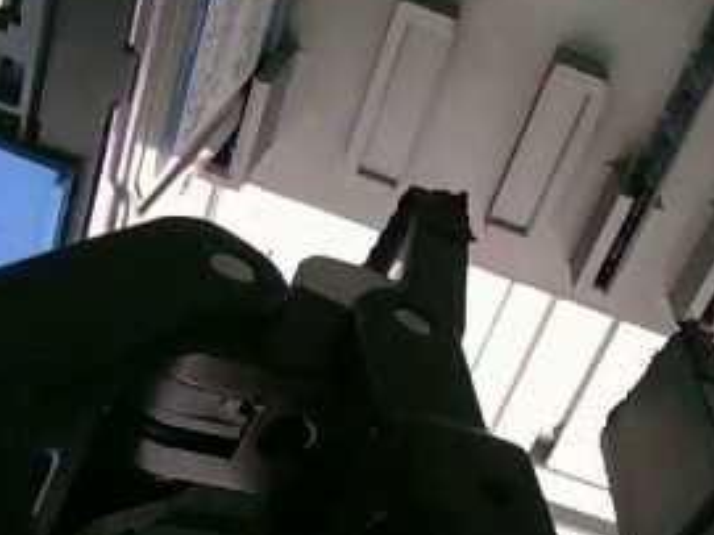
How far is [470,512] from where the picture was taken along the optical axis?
0.08 meters

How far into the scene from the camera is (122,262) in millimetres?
102

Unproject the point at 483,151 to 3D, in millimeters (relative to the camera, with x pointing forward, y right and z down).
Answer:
(326, 39, -35)

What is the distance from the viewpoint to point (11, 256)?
0.617 feet

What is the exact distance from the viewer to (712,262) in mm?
309

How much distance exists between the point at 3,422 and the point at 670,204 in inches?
10.95

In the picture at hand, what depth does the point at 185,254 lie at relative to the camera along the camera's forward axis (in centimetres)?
10.8

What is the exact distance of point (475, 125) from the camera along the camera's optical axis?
0.32 meters

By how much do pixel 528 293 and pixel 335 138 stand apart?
0.08 m

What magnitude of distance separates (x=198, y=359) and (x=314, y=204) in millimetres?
243

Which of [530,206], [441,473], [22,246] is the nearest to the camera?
[441,473]

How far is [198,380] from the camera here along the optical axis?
0.10 m

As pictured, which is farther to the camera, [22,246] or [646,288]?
[646,288]

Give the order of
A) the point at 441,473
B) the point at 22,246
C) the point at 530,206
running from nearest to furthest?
the point at 441,473 < the point at 22,246 < the point at 530,206

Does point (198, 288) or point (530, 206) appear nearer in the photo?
point (198, 288)

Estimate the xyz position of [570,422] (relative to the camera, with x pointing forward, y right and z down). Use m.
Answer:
(0.375, 0.078, 0.057)

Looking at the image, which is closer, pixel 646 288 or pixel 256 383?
pixel 256 383

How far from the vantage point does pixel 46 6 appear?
17.3cm

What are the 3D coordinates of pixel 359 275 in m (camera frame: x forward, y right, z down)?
(0.128, 0.001, 0.001)

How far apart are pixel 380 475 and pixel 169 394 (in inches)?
0.91

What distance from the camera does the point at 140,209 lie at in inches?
8.56

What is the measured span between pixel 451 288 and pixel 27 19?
3.50 inches
